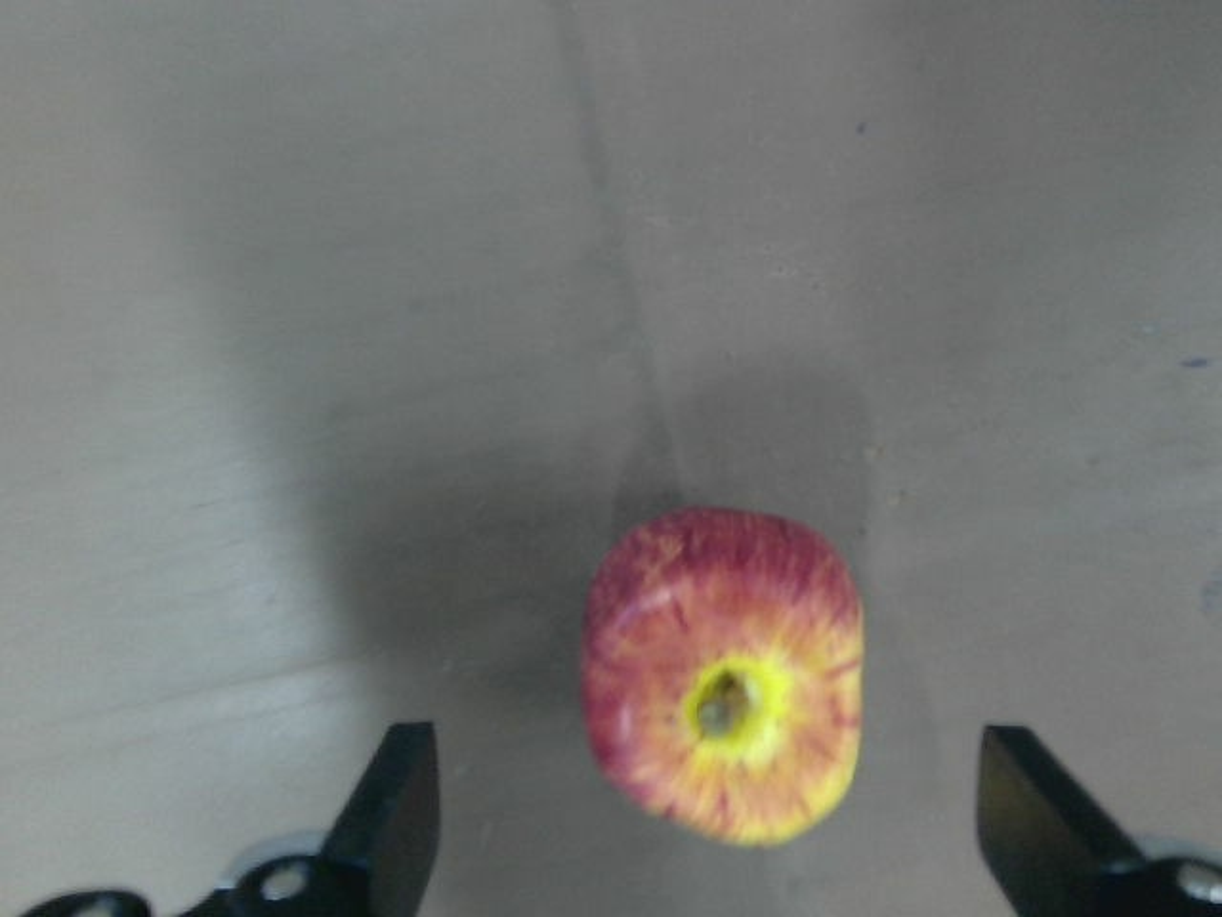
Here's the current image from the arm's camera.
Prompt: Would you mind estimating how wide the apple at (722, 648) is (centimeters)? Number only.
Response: 5.2

